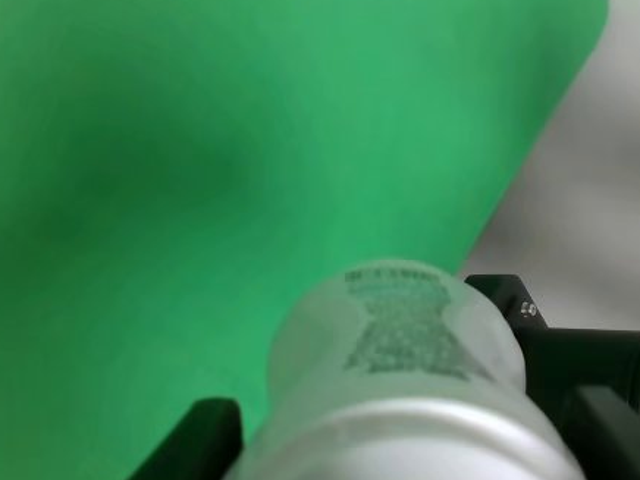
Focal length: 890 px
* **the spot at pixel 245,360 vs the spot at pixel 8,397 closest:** The spot at pixel 8,397.
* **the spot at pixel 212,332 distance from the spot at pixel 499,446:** 29.1 centimetres.
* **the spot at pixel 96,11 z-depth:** 32.2 centimetres.
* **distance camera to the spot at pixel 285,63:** 38.6 centimetres.
